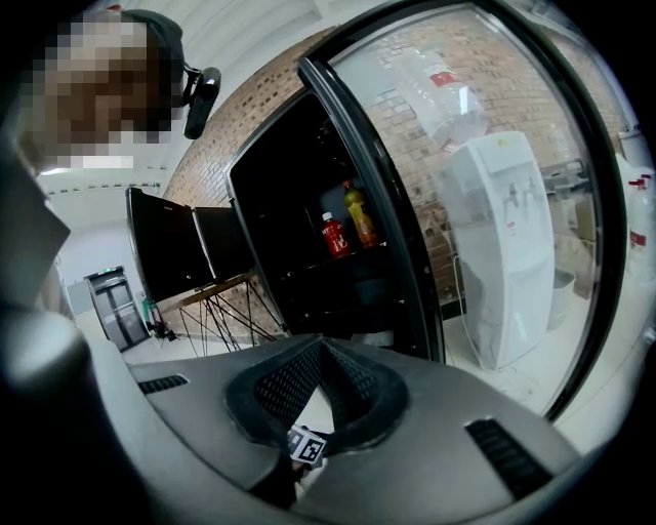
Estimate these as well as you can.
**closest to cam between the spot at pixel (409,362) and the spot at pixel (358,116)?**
spot at pixel (409,362)

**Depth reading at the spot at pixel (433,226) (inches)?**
27.8

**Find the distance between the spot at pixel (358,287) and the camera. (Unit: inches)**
26.2

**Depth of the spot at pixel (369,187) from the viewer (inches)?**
7.3

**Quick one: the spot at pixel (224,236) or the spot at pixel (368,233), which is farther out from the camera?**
spot at pixel (224,236)

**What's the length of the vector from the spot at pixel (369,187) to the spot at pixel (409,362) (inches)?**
7.4

